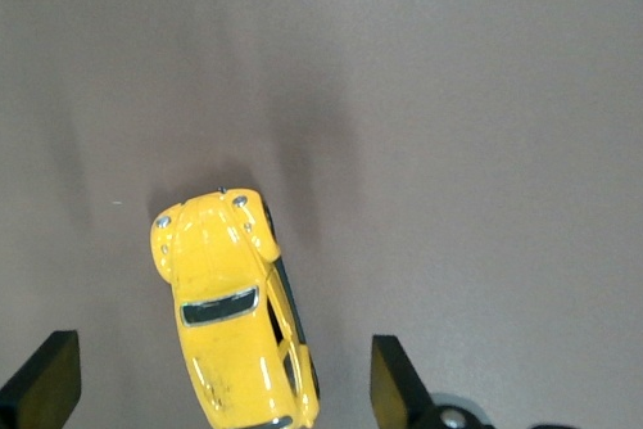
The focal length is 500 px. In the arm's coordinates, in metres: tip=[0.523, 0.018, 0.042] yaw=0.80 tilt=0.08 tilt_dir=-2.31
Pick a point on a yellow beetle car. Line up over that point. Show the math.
Yellow beetle car: at (214, 248)
Going straight down, the gripper lands at: (235, 325)
Offset right in the image: about -0.008 m
Offset up in the image: about 0.026 m
Image right, in the arm's axes = (cos(yaw), sin(yaw)) = (cos(0.80), sin(0.80)) = (0.697, 0.717)
Image up, in the arm's axes = (-sin(yaw), cos(yaw)) = (-0.717, 0.697)
Move = offset right * image right + offset up * image up = -0.008 * (0.697, 0.717) + 0.026 * (-0.717, 0.697) = (-0.024, 0.012) m
Target = tip + move = (0.523, 0.018) + (-0.024, 0.012) = (0.499, 0.030) m
Distance to move = sqrt((-0.024)^2 + 0.012^2) = 0.027 m
Already lined up (within 0.02 m)? 0.027 >= 0.02, so no
